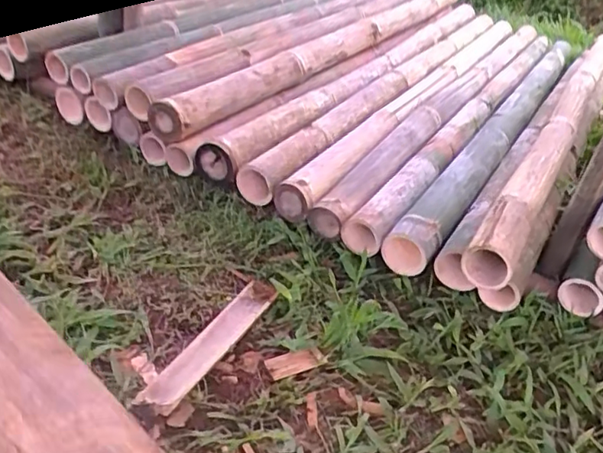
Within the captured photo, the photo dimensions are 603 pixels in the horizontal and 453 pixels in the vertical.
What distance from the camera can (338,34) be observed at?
1821 mm

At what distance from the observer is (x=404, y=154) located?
125.9cm

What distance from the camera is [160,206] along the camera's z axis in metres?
1.24

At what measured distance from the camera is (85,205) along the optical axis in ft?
3.98

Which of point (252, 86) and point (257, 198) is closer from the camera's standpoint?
point (257, 198)

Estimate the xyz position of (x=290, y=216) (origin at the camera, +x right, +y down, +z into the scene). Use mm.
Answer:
(-22, -20, 1139)

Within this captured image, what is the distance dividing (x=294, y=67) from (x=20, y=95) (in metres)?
0.74

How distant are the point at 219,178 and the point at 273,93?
349mm

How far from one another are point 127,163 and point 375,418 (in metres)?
0.95

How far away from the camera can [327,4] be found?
83.38 inches

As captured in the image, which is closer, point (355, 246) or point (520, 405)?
point (520, 405)

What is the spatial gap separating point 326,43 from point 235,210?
2.635 feet

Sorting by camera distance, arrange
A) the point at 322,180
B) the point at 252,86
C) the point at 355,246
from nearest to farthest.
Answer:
the point at 355,246
the point at 322,180
the point at 252,86

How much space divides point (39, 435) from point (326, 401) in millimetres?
560

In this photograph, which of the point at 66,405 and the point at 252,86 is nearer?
the point at 66,405

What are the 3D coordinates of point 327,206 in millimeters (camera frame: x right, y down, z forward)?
(48, -37, 1069)

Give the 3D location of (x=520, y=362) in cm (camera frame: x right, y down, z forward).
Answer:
(34.2, 21.2, 89.9)

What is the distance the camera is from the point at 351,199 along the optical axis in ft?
3.59

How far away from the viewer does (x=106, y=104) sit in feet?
4.57

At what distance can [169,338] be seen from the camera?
0.93 meters

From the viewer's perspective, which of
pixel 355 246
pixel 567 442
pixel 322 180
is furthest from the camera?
pixel 322 180

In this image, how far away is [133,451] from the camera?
316mm

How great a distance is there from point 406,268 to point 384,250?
5.5cm
